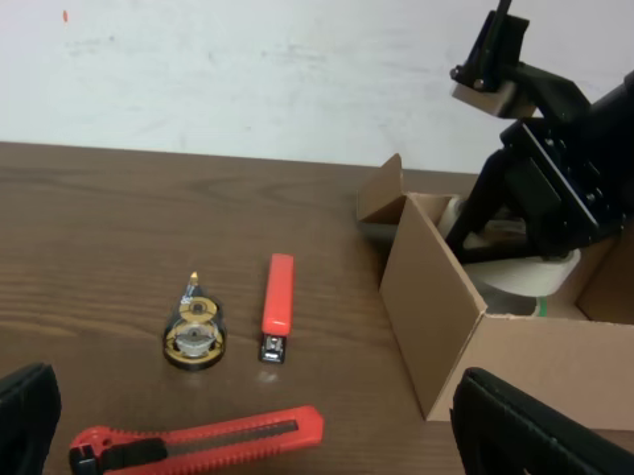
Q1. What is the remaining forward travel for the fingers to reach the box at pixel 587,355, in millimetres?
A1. 115 millimetres forward.

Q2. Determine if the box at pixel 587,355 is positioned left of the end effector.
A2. No.

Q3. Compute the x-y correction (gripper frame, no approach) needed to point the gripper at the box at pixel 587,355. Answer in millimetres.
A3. 187 millimetres right, 92 millimetres down.

